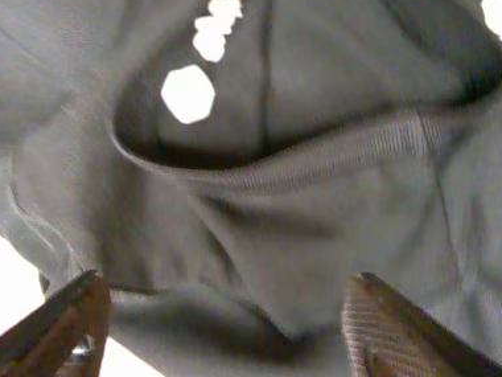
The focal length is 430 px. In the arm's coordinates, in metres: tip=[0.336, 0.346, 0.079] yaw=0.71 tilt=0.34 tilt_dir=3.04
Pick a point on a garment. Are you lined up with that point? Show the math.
Garment: pixel (492, 218)
Going straight down, the gripper lands at: (272, 192)
Error right in the image ≈ 0.081 m
Error up in the image ≈ -0.006 m
Image right, in the arm's axes = (cos(yaw), sin(yaw)) = (cos(0.71), sin(0.71)) = (0.758, 0.652)
Image up, in the arm's axes = (-sin(yaw), cos(yaw)) = (-0.652, 0.758)
Move = error right × image right + error up × image up = 0.081 × (0.758, 0.652) + (-0.006) × (-0.652, 0.758) = (0.065, 0.048) m
New position = tip + move = (0.336, 0.346) + (0.065, 0.048) = (0.401, 0.394) m
Distance to move = √(0.065² + 0.048²) = 0.081 m
Lined up (within 0.02 m)? 0.081 ≥ 0.02, so no
